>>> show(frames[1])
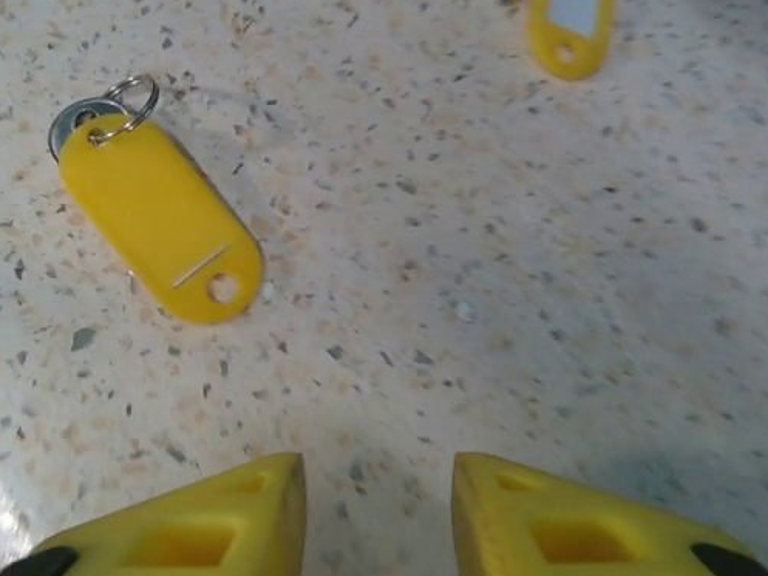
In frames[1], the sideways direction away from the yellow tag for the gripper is right.
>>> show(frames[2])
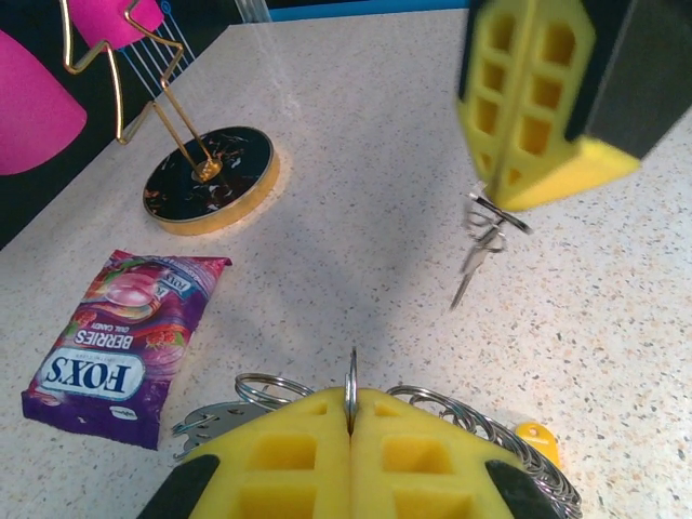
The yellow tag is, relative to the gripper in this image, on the right.
